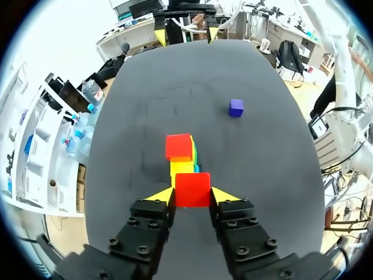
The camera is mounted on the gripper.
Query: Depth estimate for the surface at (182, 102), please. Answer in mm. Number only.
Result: 341
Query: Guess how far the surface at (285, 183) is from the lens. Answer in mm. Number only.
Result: 210
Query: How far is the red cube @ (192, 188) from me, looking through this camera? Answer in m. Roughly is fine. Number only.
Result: 0.10
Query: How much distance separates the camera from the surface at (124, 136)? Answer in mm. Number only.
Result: 327
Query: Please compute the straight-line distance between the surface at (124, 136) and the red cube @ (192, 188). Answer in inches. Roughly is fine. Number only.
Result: 11
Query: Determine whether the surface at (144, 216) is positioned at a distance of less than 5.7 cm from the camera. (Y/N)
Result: N.
